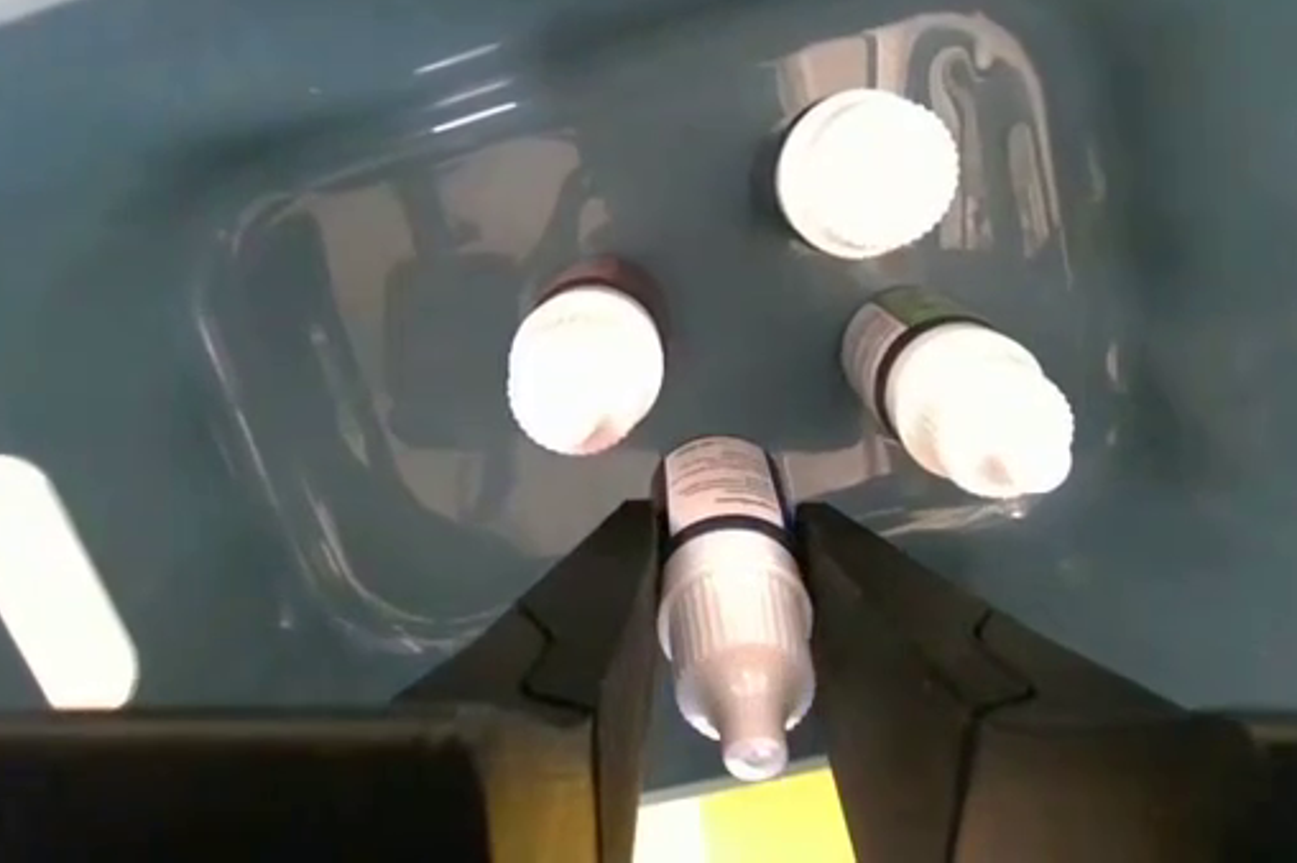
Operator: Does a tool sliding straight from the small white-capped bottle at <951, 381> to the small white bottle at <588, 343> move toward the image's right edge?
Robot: no
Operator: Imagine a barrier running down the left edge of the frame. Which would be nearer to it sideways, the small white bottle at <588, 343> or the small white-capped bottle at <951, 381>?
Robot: the small white bottle
